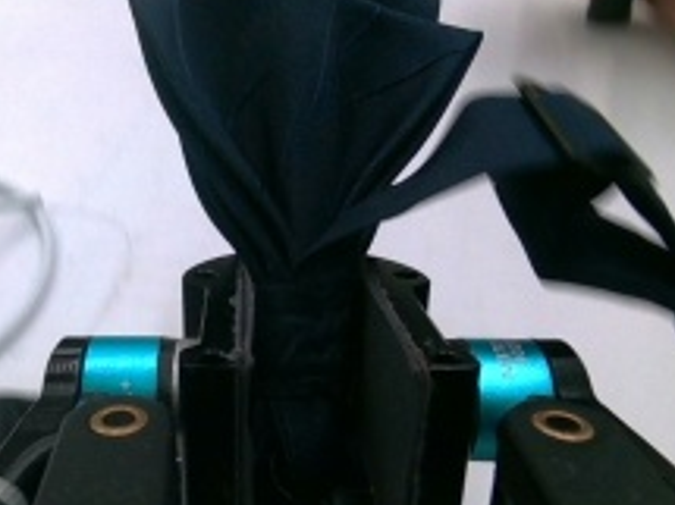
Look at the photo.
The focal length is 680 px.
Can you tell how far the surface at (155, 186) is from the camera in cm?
31.6 cm
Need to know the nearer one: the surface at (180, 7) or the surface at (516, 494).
the surface at (516, 494)
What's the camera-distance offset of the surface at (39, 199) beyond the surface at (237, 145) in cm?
21.0 cm
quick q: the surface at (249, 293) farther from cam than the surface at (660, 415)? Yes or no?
no
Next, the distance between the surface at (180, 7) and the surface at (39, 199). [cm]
24.2 cm
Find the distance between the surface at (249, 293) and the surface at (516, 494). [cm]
4.4 cm
